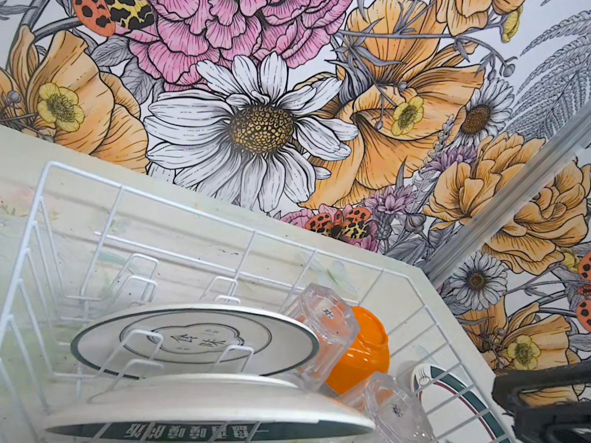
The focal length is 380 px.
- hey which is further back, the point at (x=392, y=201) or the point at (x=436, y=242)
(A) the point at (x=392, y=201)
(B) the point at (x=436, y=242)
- B
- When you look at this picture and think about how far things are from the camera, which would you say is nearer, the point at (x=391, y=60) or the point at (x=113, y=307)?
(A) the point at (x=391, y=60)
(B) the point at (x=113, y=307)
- B
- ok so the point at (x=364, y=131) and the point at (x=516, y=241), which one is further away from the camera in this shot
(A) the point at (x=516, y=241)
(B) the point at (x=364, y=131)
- A
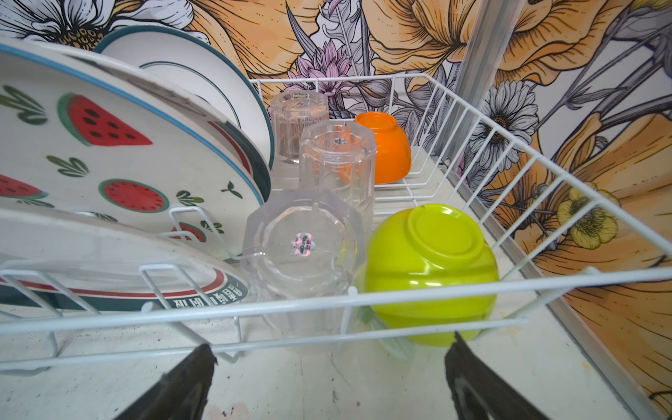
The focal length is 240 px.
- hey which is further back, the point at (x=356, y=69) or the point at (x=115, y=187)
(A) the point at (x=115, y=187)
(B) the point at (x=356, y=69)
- B
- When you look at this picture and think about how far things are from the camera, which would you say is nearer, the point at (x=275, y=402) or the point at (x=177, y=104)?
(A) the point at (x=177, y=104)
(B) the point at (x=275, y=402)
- A
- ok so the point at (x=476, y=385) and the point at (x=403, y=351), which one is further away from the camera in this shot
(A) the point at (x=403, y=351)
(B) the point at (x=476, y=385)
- A
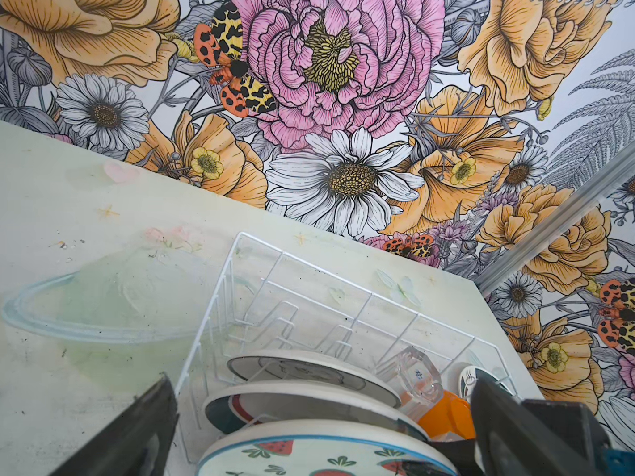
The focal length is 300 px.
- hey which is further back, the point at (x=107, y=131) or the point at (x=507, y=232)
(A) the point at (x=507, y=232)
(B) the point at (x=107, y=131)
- A
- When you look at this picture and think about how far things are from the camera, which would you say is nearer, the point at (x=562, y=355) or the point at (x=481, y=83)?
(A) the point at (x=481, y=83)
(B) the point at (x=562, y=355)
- A
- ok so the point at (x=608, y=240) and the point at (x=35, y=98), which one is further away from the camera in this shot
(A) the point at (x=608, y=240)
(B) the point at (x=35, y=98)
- A
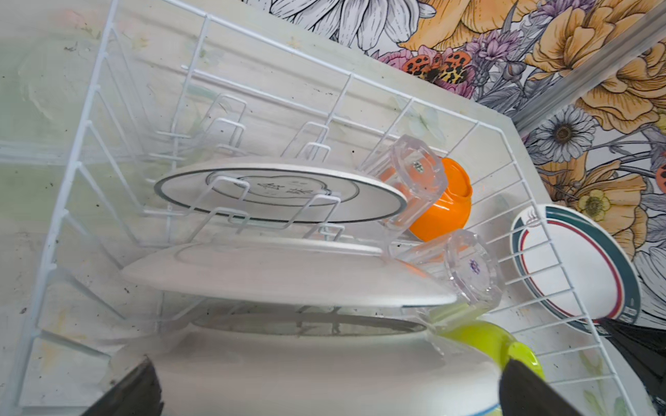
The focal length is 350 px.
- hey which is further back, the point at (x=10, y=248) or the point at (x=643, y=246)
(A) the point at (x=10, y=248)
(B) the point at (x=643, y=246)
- B
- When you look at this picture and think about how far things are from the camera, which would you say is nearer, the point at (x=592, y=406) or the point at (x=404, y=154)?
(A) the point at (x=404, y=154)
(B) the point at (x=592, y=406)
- A
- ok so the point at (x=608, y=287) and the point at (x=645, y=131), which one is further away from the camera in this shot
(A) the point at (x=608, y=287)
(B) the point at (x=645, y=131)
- B
